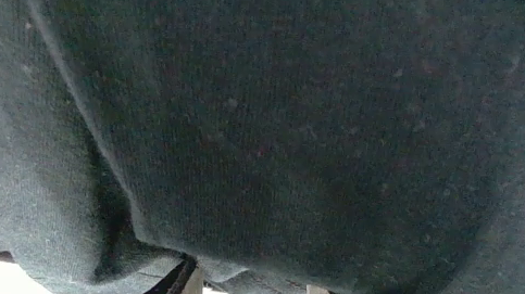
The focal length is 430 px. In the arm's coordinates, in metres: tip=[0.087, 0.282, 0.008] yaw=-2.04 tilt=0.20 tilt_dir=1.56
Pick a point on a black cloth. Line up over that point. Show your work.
Black cloth: at (265, 110)
Going straight down, the gripper lands at: (253, 267)
Error right in the image ≈ 0.007 m
Error up in the image ≈ 0.090 m
Image right, in the arm's axes = (cos(yaw), sin(yaw)) = (cos(-2.04), sin(-2.04)) = (-0.452, -0.892)
Image up, in the arm's axes = (-sin(yaw), cos(yaw)) = (0.892, -0.452)
Move = error right × image right + error up × image up = 0.007 × (-0.452, -0.892) + 0.090 × (0.892, -0.452) = (0.077, -0.047) m
New position = tip + move = (0.087, 0.282) + (0.077, -0.047) = (0.164, 0.235) m
Distance to move = √(0.077² + (-0.047)²) = 0.090 m
Lined up before the move (within 0.02 m)? 0.090 ≥ 0.02, so no
